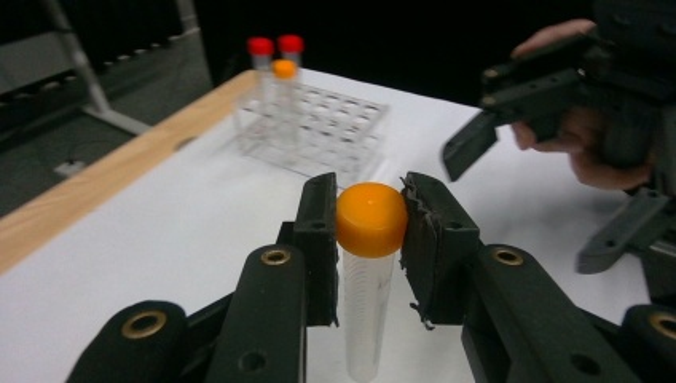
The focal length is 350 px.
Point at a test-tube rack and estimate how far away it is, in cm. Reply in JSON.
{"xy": [341, 120], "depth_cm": 35.6}
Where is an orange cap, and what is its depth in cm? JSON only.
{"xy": [372, 219], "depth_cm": 9.3}
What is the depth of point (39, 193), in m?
1.24
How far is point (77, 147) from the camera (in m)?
1.45
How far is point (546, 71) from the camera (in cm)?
20.2
